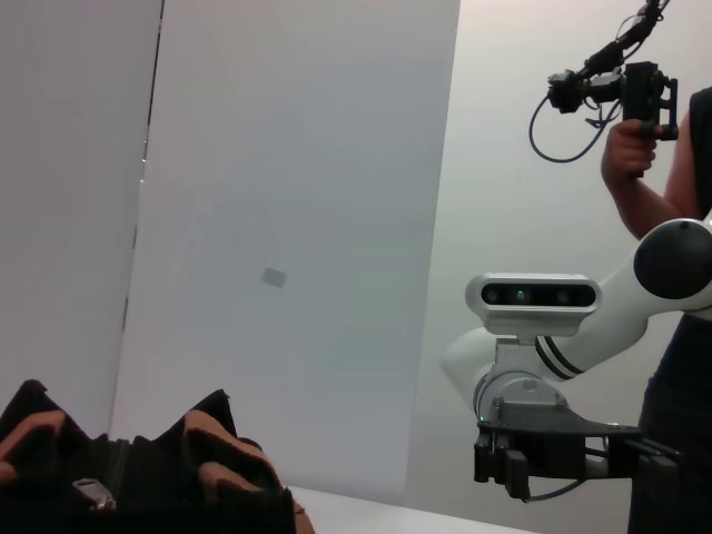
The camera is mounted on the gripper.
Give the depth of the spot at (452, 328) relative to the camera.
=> roughly 1.869 m
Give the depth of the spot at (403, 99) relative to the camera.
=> roughly 0.877 m
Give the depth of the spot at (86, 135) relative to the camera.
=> roughly 0.786 m
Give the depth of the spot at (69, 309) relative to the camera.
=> roughly 0.807 m
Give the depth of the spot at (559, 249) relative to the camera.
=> roughly 1.837 m
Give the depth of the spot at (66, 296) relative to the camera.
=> roughly 0.795 m
